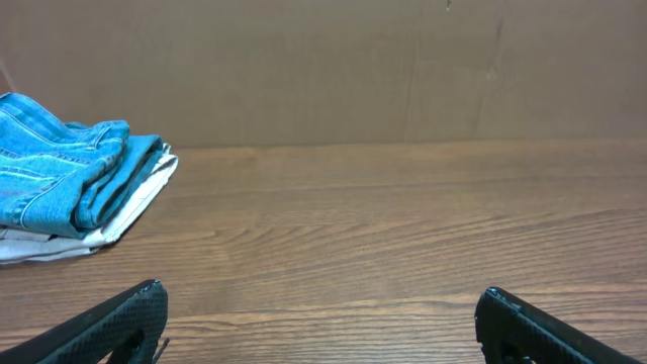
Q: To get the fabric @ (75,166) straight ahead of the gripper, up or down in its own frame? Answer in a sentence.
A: To aim directly at the fabric @ (75,166), the end effector must shift, in its own frame, down.
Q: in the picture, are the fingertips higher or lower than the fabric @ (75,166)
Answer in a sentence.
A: In the picture, the fingertips appear lower than the fabric @ (75,166).
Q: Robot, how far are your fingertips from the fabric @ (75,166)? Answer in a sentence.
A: The gap between the jaw tips and the fabric @ (75,166) is about 41.6 centimetres.
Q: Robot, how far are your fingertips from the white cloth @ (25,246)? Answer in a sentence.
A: The gap between the jaw tips and the white cloth @ (25,246) is about 38.9 centimetres.
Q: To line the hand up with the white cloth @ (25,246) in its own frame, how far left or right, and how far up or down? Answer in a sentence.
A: The sideways and vertical offset from the gripper's axis to the white cloth @ (25,246) is 30.6 centimetres to the left and 13.2 centimetres down.
